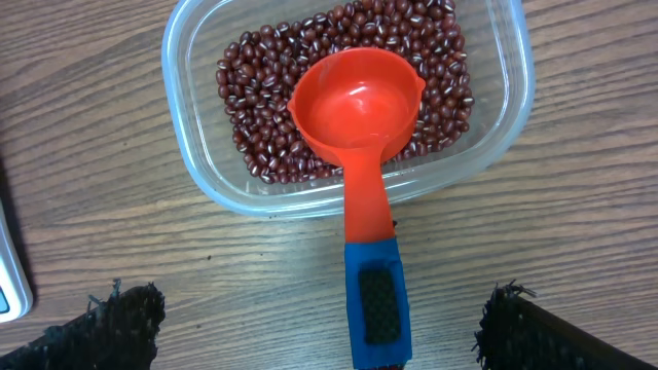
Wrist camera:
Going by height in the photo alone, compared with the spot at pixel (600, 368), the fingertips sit higher.
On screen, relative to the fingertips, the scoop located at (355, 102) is higher.
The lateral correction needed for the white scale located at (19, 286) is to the left.
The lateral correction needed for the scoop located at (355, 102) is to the right.
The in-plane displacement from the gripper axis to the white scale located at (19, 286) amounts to 0.223 m to the left and 0.096 m down.
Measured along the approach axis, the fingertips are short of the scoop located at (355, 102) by 0.115 m.
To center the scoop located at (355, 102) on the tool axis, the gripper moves 0.015 m to the right and 0.035 m up.
